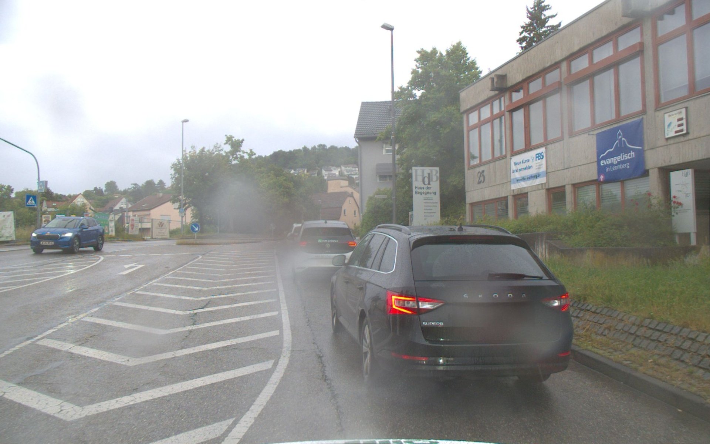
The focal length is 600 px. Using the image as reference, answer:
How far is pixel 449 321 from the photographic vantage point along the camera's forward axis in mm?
4388

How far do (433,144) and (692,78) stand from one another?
15586 millimetres

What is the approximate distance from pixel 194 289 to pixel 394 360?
10.1m

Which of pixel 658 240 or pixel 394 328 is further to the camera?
pixel 658 240

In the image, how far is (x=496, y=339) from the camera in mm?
4429

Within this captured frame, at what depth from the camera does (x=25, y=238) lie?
3937 centimetres

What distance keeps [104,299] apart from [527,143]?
1576 cm

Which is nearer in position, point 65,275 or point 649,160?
point 649,160

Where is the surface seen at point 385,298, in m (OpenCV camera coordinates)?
(0.19, 0.58, 4.57)

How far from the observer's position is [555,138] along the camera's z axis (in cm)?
2234

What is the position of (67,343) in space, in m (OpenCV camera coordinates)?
(-3.81, 1.54, 7.74)

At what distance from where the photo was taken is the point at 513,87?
23.0 meters

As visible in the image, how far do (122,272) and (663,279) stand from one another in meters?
15.2

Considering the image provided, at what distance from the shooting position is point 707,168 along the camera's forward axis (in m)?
16.2

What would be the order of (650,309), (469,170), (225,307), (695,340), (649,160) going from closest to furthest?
1. (695,340)
2. (650,309)
3. (225,307)
4. (649,160)
5. (469,170)

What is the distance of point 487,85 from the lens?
24845 mm

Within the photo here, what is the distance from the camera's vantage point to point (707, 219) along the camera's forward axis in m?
16.1

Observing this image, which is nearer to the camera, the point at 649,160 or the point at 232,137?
the point at 649,160

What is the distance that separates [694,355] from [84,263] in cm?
2086

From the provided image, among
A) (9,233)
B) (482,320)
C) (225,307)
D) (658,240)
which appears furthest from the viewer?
(9,233)

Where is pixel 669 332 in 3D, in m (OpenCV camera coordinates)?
(3.20, 1.13, 6.19)

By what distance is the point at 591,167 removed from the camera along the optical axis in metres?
18.4

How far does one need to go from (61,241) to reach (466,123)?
18930 mm
